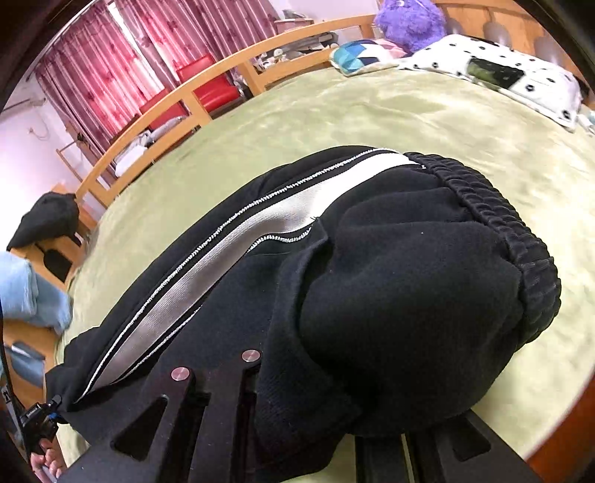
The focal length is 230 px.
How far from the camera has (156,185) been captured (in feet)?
2.160

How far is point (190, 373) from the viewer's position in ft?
0.217

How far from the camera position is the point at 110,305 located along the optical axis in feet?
1.201

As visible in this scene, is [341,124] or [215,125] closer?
[341,124]

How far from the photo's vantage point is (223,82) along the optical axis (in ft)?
4.952

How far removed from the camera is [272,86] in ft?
2.658

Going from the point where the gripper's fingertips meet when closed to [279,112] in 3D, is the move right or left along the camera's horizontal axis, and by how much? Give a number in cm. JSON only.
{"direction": "left", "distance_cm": 6.7}

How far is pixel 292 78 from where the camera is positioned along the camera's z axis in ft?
2.542

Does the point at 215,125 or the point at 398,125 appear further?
the point at 215,125

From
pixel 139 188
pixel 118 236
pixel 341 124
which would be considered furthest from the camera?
pixel 139 188

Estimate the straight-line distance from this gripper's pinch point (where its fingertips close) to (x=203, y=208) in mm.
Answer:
346

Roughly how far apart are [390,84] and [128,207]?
1.001 metres

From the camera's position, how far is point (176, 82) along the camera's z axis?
1.393 meters

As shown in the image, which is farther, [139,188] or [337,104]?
[139,188]

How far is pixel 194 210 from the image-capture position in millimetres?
412

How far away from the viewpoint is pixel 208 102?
53.47 inches

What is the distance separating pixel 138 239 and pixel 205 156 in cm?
30.1

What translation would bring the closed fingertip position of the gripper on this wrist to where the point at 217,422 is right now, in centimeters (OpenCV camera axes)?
(-2.4, 0.9, -8.3)

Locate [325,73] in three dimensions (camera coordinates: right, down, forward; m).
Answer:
(0.096, -0.745, 0.736)

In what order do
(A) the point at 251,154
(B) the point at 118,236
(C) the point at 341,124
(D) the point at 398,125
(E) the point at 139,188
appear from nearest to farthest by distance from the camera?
(D) the point at 398,125
(C) the point at 341,124
(A) the point at 251,154
(B) the point at 118,236
(E) the point at 139,188

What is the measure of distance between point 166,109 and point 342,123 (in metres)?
0.801

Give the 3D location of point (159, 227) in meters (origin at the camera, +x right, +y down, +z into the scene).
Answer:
(-0.320, -0.058, 0.446)

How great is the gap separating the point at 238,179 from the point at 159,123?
1.884 m

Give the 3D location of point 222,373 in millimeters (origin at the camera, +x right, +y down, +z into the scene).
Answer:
(-28, 42, 70)

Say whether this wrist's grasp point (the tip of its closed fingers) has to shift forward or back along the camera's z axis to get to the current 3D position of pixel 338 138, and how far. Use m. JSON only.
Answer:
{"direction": "forward", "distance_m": 0.230}

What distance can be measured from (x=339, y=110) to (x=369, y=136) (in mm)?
170

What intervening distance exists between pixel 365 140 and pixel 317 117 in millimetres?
190
